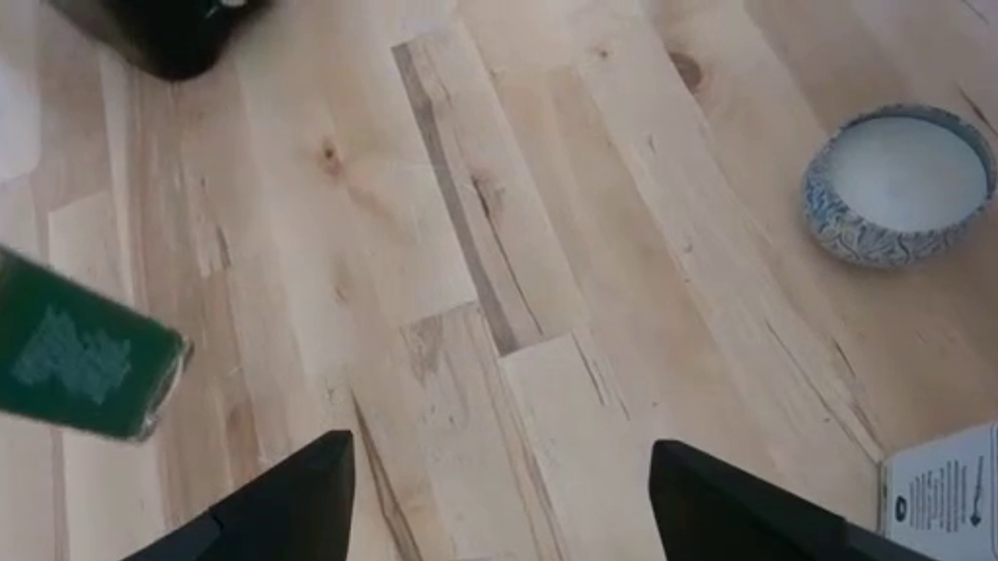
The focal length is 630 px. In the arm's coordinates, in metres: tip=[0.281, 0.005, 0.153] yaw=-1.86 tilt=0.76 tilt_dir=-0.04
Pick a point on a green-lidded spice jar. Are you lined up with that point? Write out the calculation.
Green-lidded spice jar: at (26, 347)
Where the gripper would land, going straight down: (566, 539)
Gap right in the picture ≈ -0.132 m
Gap up in the picture ≈ 0.041 m
Picture right, in the arm's axes = (cos(yaw), sin(yaw)) = (cos(-1.86), sin(-1.86)) = (-0.285, -0.958)
Picture up, in the arm's axes = (-sin(yaw), cos(yaw)) = (0.958, -0.285)
Move = gap right · picture right + gap up · picture up = -0.132 · (-0.285, -0.958) + 0.041 · (0.958, -0.285) = (0.077, 0.115) m
New position = tip + move = (0.281, 0.005) + (0.077, 0.115) = (0.358, 0.120) m
Distance to move = √(0.077² + 0.115²) = 0.138 m
Lined up (within 0.02 m)? 0.138 ≥ 0.02, so no
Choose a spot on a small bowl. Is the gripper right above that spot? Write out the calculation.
Small bowl: at (909, 224)
Where the gripper would land, going straight down: (566, 539)
Gap right in the picture ≈ 0.136 m
Gap up in the picture ≈ 0.108 m
Picture right, in the arm's axes = (cos(yaw), sin(yaw)) = (cos(-1.86), sin(-1.86)) = (-0.285, -0.958)
Picture up, in the arm's axes = (-sin(yaw), cos(yaw)) = (0.958, -0.285)
Move = gap right · picture right + gap up · picture up = 0.136 · (-0.285, -0.958) + 0.108 · (0.958, -0.285) = (0.065, -0.161) m
New position = tip + move = (0.281, 0.005) + (0.065, -0.161) = (0.346, -0.156) m
Distance to move = √(0.065² + (-0.161)²) = 0.174 m
Lined up (within 0.02 m)? 0.174 ≥ 0.02, so no
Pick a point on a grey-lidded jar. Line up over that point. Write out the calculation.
Grey-lidded jar: at (975, 486)
Where the gripper would land, going straight down: (566, 539)
Gap right in the picture ≈ 0.118 m
Gap up in the picture ≈ 0.007 m
Picture right, in the arm's axes = (cos(yaw), sin(yaw)) = (cos(-1.86), sin(-1.86)) = (-0.285, -0.958)
Picture up, in the arm's axes = (-sin(yaw), cos(yaw)) = (0.958, -0.285)
Move = gap right · picture right + gap up · picture up = 0.118 · (-0.285, -0.958) + 0.007 · (0.958, -0.285) = (-0.027, -0.115) m
New position = tip + move = (0.281, 0.005) + (-0.027, -0.115) = (0.254, -0.110) m
Distance to move = √((-0.027)² + (-0.115)²) = 0.118 m
Already lined up (within 0.02 m)? 0.118 ≥ 0.02, so no
